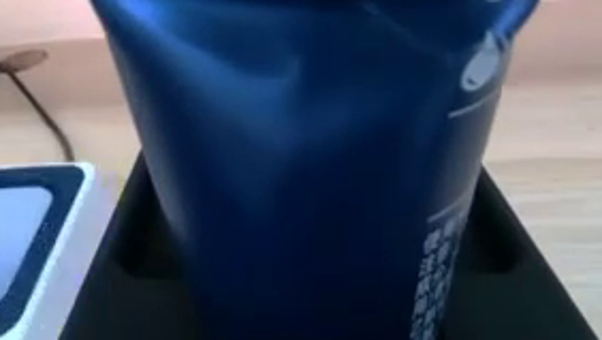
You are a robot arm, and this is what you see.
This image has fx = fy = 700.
Can you tell how far the spot at pixel [539, 127] is from the camera? Around 38.0 centimeters.
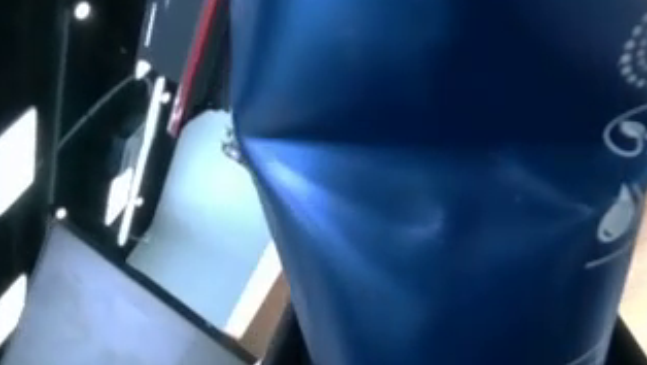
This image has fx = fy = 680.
Can you tell how far the spot at pixel [62, 128] is from the camera? Around 358.9 centimeters.
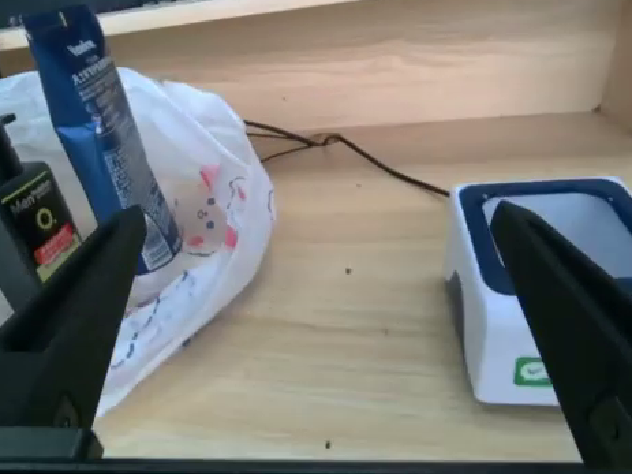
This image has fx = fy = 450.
Can you tell how far the spot at pixel [628, 94] is from the camera? Around 44.1 centimeters.
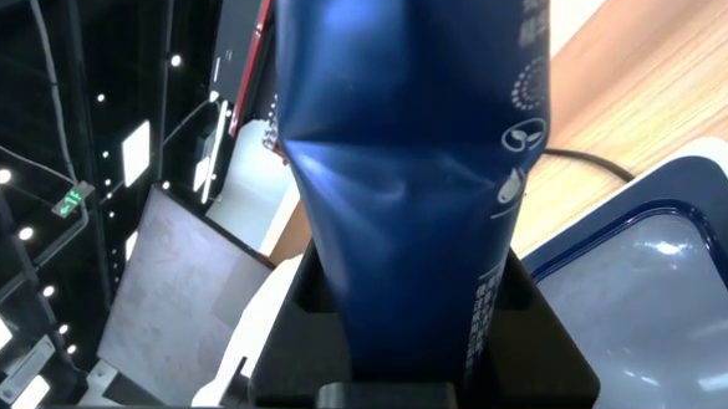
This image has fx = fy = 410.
Can you tell how far the blue pouch @ [408, 168] is from the camera? Around 5.1 centimeters.
